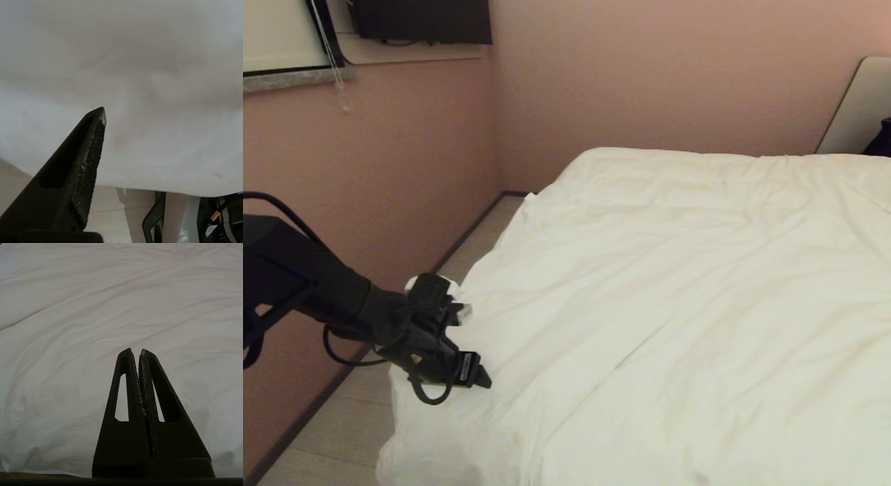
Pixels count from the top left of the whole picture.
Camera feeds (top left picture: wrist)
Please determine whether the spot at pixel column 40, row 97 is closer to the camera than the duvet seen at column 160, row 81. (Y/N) N
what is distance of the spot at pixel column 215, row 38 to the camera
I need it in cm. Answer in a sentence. The camera is separated from the spot at pixel column 215, row 38 by 10.1 cm.
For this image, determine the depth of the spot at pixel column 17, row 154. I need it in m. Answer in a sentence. From the viewpoint of this photo, the spot at pixel column 17, row 154 is 0.175 m away.
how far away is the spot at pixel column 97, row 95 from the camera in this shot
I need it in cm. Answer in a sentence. The spot at pixel column 97, row 95 sits 13.2 cm from the camera.
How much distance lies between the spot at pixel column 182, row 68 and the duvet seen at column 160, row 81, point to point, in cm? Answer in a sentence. A string stretched from the spot at pixel column 182, row 68 to the duvet seen at column 160, row 81 would measure 1.3 cm.
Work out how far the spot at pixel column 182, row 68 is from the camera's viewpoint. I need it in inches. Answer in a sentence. The spot at pixel column 182, row 68 has a depth from the camera of 4.4 in.
